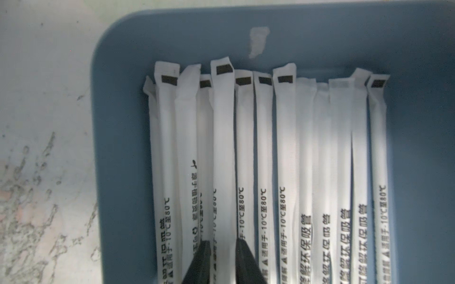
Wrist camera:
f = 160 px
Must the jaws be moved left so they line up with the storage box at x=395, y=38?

no

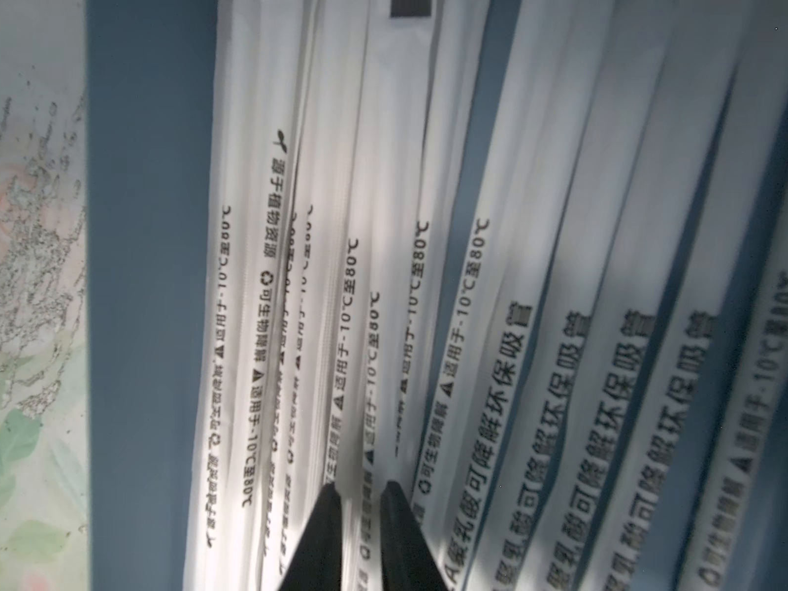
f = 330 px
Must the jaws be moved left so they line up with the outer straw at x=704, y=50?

no

